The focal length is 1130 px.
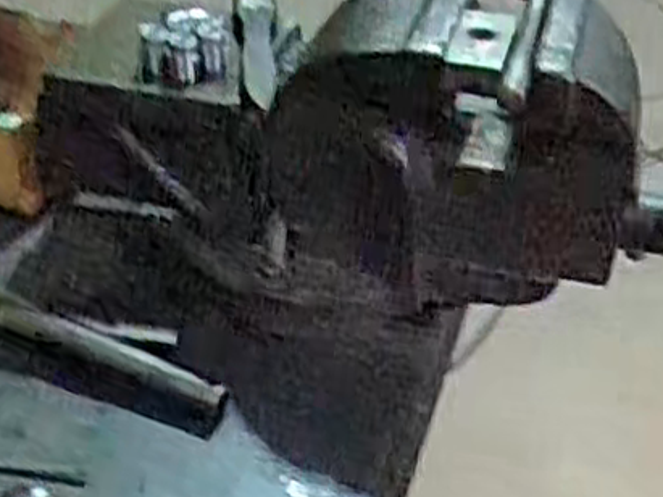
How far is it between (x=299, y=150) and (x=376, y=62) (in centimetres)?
6.7

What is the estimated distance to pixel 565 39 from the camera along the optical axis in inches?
19.52

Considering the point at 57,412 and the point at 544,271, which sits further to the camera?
the point at 544,271

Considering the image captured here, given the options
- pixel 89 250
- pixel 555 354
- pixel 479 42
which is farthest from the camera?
pixel 555 354

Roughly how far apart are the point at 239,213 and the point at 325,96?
0.08 metres

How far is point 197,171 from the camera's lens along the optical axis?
21.76 inches

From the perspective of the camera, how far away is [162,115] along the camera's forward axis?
53.8 cm

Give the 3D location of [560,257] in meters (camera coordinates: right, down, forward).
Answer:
(0.115, 0.004, 0.563)

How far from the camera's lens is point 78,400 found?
52.2cm

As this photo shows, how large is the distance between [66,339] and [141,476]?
0.289ft

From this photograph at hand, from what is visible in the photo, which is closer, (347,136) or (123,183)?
(347,136)

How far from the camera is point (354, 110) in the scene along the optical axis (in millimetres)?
518

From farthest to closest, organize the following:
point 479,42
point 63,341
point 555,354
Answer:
point 555,354 → point 63,341 → point 479,42

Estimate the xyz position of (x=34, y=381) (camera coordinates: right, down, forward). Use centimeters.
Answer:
(-13.9, 6.2, 54.0)

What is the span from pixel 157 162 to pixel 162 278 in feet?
0.22

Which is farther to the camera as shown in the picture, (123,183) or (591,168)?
(123,183)

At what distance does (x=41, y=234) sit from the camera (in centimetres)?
62.9

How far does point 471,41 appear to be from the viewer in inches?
19.52

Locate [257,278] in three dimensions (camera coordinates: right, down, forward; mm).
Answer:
(-37, 15, 567)

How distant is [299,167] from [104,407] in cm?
14.2

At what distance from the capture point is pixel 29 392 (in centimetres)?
53.0

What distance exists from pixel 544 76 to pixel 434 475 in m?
0.83

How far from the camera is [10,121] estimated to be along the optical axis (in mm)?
707
